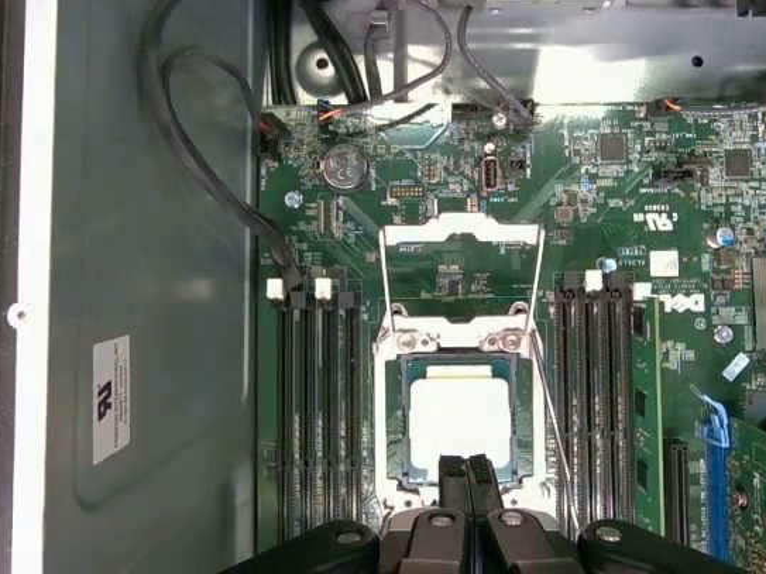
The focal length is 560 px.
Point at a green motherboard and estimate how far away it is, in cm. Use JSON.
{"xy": [706, 298], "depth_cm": 25.2}
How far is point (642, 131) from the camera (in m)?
0.256
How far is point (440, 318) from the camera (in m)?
0.246
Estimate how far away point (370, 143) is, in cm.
25.6
